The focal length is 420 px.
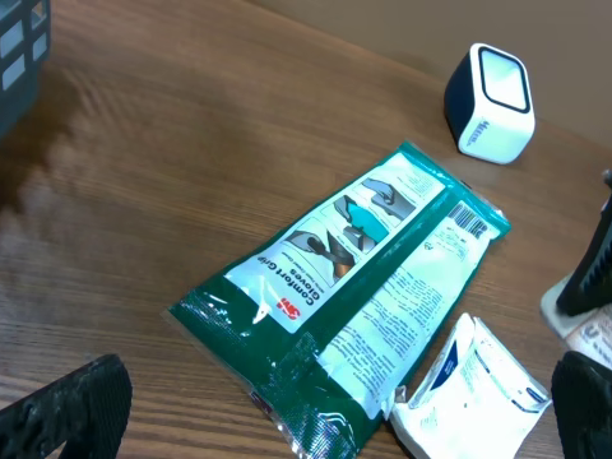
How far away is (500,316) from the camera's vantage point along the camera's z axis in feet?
1.119

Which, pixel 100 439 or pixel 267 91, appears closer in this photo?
pixel 100 439

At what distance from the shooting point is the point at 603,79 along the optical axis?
579 millimetres

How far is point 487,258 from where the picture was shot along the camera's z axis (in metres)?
0.383

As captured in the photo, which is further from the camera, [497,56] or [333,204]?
[497,56]

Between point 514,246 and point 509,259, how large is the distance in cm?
2.4

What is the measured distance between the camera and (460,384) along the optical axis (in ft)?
0.859

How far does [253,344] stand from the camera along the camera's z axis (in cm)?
25.2

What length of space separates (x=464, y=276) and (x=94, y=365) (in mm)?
306

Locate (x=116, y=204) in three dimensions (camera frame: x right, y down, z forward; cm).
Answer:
(-12.9, -1.7, 29.6)

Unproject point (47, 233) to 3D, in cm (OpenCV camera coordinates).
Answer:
(-15.7, 0.3, 26.7)

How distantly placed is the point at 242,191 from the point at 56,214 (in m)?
0.126

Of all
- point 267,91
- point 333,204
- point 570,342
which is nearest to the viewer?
point 570,342

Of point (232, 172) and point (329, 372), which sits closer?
point (329, 372)

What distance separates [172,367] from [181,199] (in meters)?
0.127

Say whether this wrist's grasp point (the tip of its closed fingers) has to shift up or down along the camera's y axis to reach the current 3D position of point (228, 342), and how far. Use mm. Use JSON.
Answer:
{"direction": "down", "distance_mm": 33}

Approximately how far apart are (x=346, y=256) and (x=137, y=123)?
0.667 feet

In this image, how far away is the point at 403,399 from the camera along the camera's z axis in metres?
0.246

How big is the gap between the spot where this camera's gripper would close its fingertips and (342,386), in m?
0.168

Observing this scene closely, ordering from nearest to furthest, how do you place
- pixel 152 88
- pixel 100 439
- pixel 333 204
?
pixel 100 439 → pixel 333 204 → pixel 152 88

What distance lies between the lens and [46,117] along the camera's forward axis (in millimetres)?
325

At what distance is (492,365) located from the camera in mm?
283

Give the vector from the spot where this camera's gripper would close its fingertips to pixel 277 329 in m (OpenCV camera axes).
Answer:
(-0.025, 0.028, 0.166)

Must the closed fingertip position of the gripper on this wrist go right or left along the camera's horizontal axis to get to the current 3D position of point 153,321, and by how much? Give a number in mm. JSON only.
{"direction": "left", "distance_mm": 97}

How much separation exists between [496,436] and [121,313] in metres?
0.242

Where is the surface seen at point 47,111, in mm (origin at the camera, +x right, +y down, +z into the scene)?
(-194, -89, 329)

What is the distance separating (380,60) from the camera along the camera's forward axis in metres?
0.574
